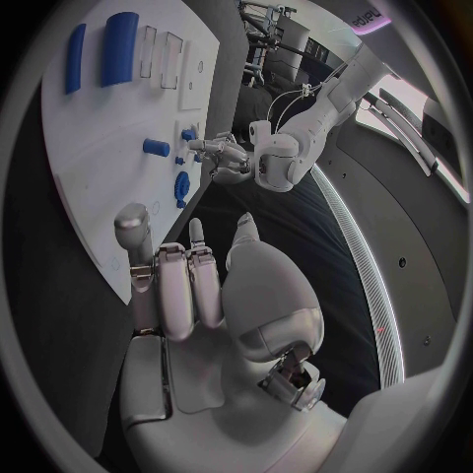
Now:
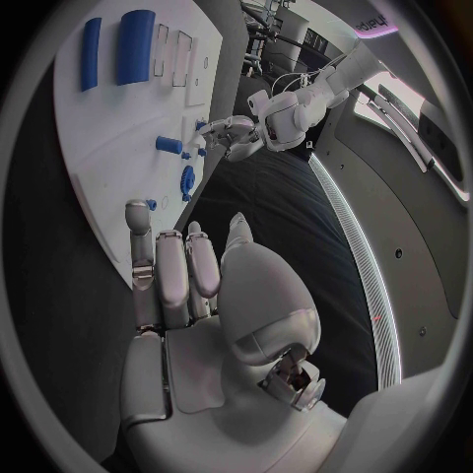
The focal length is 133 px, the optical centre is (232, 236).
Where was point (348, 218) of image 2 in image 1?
[350, 227]
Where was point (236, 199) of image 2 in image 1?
[235, 208]
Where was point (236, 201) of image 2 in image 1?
[236, 210]
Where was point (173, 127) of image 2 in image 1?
[165, 131]
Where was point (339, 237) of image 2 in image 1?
[341, 248]
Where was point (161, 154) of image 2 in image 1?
[149, 157]
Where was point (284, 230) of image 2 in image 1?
[285, 240]
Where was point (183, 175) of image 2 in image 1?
[177, 181]
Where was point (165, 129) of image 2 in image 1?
[155, 132]
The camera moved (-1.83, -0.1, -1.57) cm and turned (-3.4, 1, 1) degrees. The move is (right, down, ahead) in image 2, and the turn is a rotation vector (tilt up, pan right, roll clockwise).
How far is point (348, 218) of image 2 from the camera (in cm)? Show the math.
Match in image 1: (350, 227)
Lens distortion: too large to triangulate
Depth by eye ≈ 138.7 cm
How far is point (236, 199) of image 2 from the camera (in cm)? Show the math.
Match in image 1: (235, 208)
Lens distortion: too large to triangulate
Depth by eye ≈ 112.1 cm
